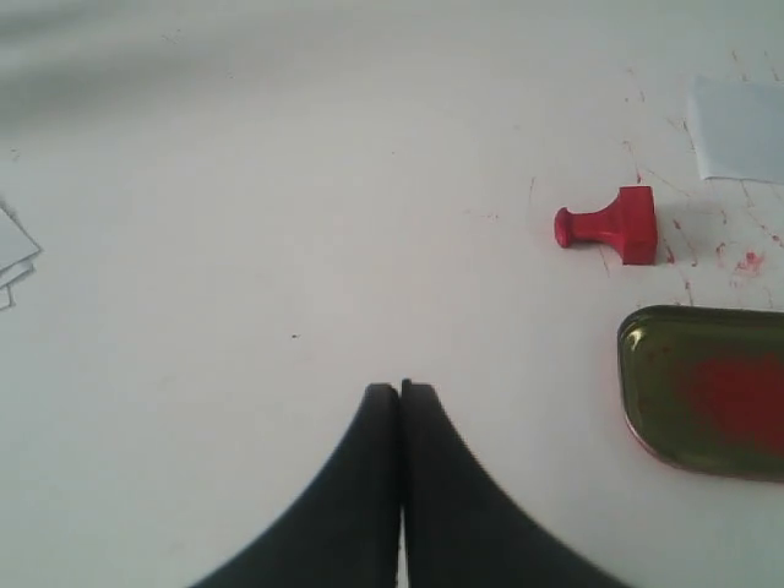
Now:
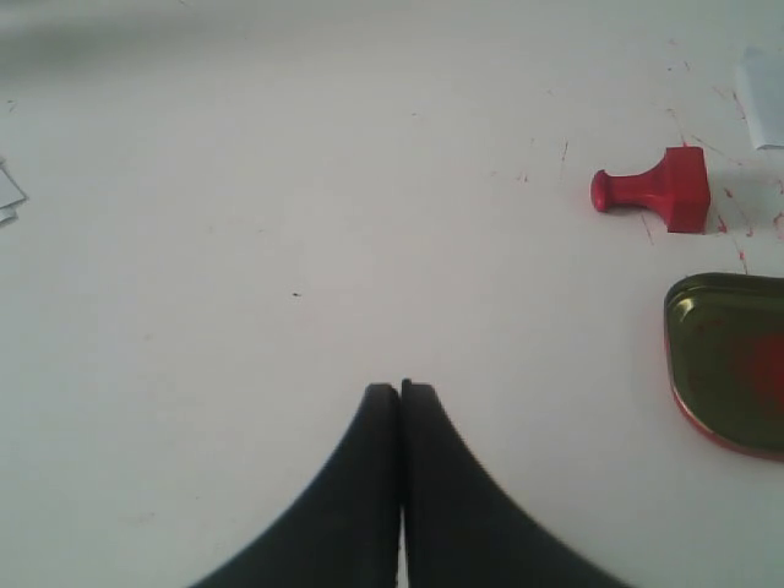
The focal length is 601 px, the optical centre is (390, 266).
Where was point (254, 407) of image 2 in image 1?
[262, 445]
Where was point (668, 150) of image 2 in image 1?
[621, 189]
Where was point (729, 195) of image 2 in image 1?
[677, 227]
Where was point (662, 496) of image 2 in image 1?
[614, 510]
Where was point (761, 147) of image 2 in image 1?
[707, 178]
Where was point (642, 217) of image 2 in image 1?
[600, 250]
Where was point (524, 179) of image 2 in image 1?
[495, 216]
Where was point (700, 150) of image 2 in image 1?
[649, 188]
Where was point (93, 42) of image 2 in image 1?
[87, 85]
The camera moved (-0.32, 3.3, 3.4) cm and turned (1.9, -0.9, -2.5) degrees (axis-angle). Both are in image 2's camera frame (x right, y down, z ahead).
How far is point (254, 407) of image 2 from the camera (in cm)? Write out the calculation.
Match in image 1: (262, 445)
Lens distortion: small
Without the rotation = (262, 445) rotated by (-1.9, 0.9, 2.5) degrees = (262, 461)
Shift in y = 461 - 407 = 54 px
Pixels from centre = 461 - 266 = 195 px
Depth = (focal length * move down - pixels from centre * move ahead) / shift = (601 * 3.3 - 195 * 3.4) / 54 = (1983.3 - 663) / 54 = 1320.3 / 54 = 24.4 cm
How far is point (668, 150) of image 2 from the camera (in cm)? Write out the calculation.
Match in image 1: (621, 189)
Lens distortion: small
Without the rotation = (621, 189) rotated by (-1.9, 0.9, 2.5) degrees = (634, 219)
Shift in y = 219 - 150 = 69 px
Pixels from centre = 219 - 266 = -47 px
Depth = (focal length * move down - pixels from centre * move ahead) / shift = (601 * 3.3 - (-47) * 3.4) / 69 = (1983.3 - (-159.8)) / 69 = 2143.1 / 69 = 31.1 cm
